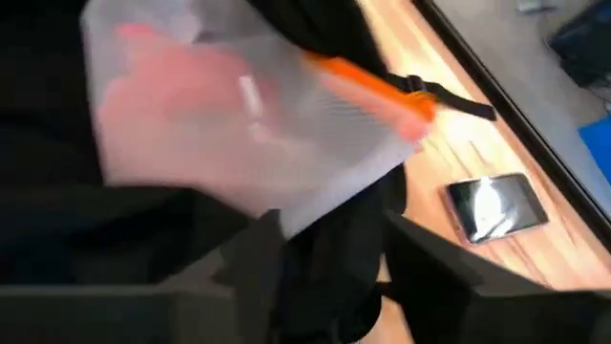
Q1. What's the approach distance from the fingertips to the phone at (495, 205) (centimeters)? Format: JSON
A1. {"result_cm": 23.6}

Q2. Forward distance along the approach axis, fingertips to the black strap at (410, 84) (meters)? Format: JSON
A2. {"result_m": 0.338}

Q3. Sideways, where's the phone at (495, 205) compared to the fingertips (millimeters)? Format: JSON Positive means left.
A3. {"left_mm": -219}

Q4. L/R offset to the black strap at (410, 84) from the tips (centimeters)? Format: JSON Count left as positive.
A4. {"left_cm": -13.4}

